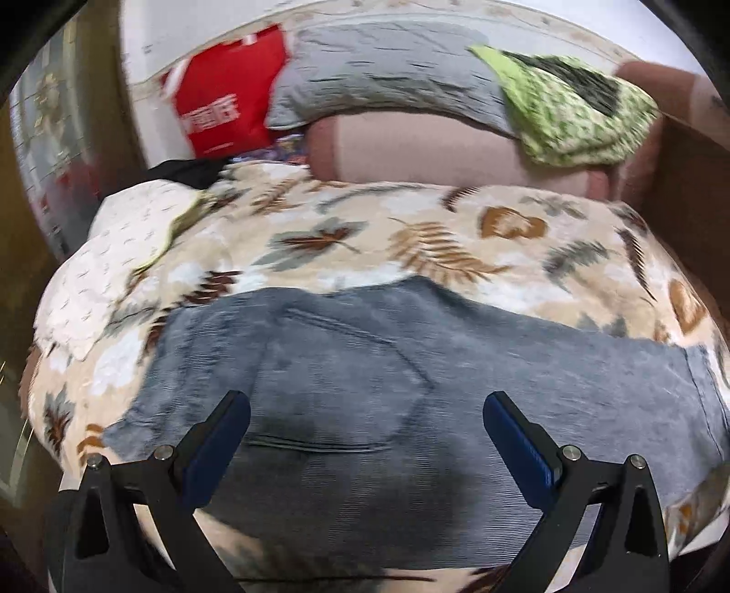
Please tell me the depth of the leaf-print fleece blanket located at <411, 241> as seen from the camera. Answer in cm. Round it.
37 cm
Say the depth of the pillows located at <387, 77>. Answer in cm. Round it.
44 cm
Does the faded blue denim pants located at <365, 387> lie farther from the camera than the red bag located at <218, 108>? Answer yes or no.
no
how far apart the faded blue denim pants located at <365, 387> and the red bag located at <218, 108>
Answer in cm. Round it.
70 cm
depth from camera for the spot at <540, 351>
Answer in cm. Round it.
20 cm
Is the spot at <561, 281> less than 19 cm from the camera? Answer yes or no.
no
